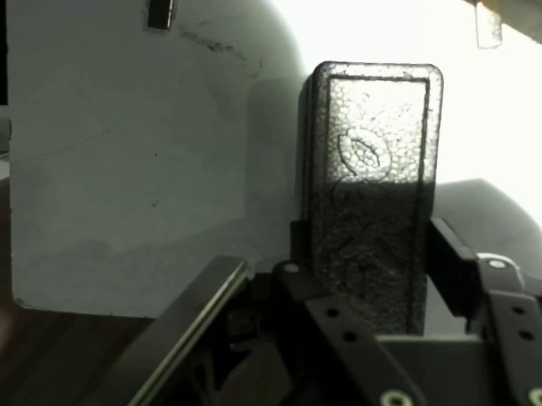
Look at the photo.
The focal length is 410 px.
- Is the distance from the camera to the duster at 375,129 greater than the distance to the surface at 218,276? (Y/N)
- Y.
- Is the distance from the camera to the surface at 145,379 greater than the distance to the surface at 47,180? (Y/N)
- N.
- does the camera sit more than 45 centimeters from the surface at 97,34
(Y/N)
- N.
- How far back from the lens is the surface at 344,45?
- Roughly 17.8 centimeters.
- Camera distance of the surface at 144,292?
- Roughly 20.2 centimeters.
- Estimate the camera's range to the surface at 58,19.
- Roughly 19.3 centimeters.
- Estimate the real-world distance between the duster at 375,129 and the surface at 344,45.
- Roughly 4.4 centimeters.
